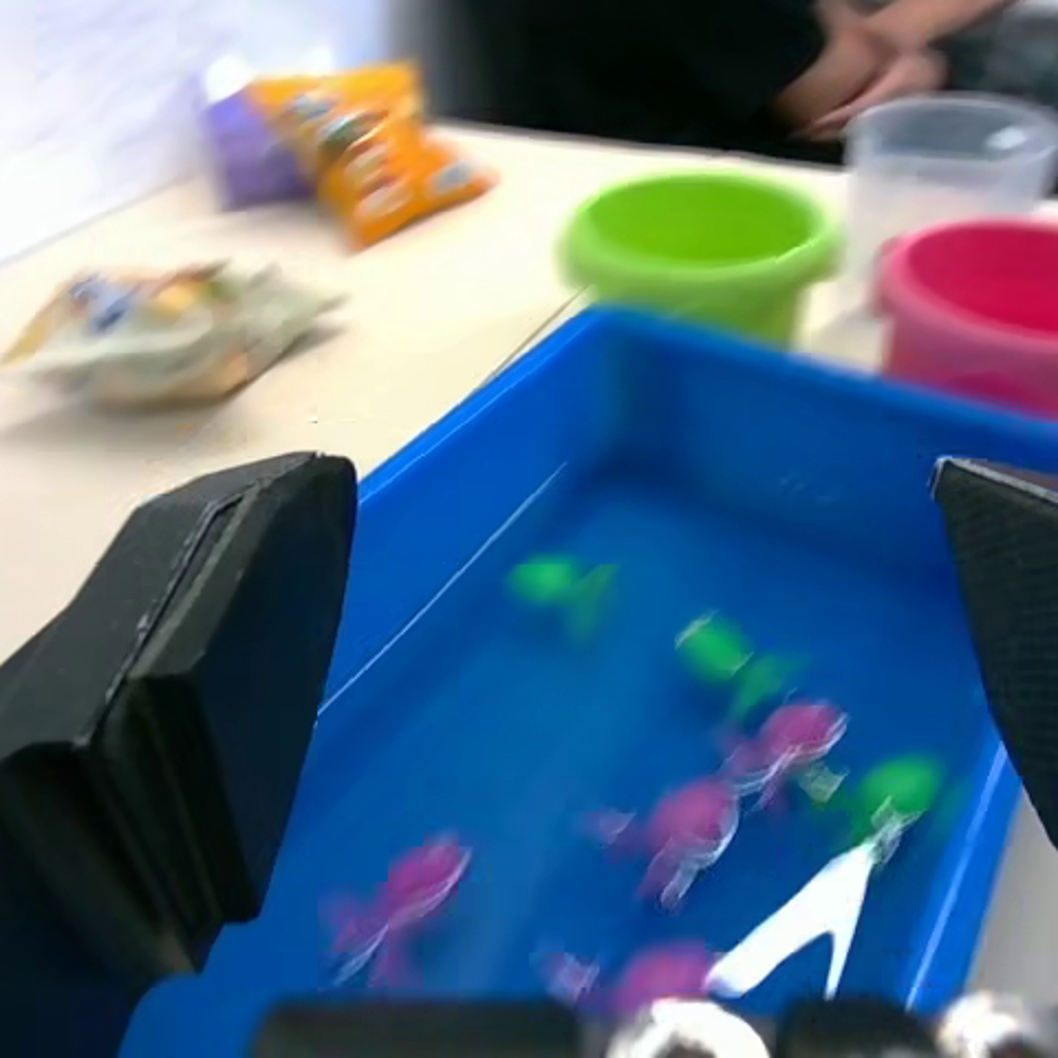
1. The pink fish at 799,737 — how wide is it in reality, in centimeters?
1.8 cm
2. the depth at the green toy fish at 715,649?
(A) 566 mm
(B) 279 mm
B
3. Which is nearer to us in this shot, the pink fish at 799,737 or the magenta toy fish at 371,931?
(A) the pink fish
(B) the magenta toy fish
B
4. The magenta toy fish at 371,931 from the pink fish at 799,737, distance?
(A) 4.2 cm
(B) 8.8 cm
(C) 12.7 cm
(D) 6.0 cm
C
